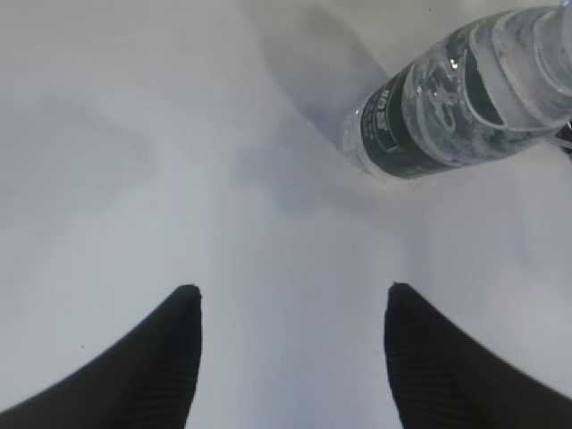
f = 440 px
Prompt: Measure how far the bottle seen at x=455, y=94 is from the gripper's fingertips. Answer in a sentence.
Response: Distance from the claw tips to the bottle seen at x=455, y=94 is estimated at 0.112 m.

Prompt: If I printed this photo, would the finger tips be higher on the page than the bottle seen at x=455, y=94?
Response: No.

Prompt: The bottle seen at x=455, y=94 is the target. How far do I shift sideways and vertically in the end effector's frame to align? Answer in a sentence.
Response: To center the bottle seen at x=455, y=94 on the tool axis, the gripper moves 0.064 m to the right and 0.049 m up.

